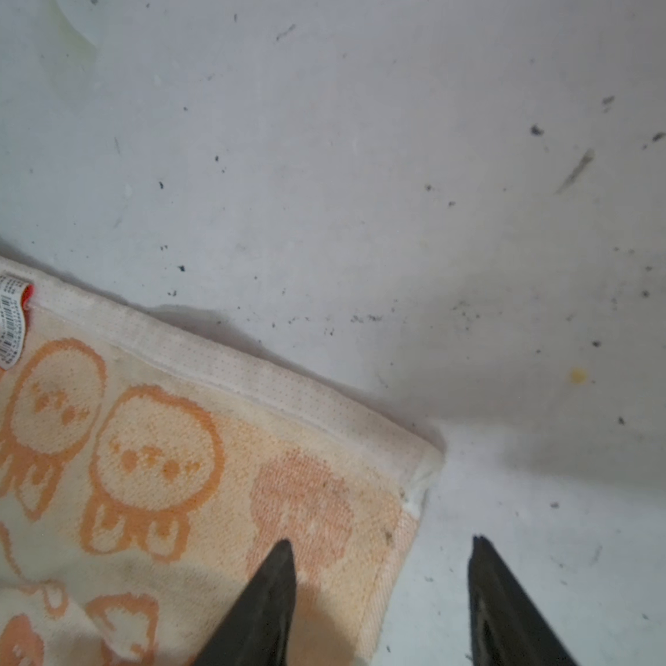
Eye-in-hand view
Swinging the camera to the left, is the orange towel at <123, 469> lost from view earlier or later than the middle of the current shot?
later
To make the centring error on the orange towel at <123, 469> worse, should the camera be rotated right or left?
right
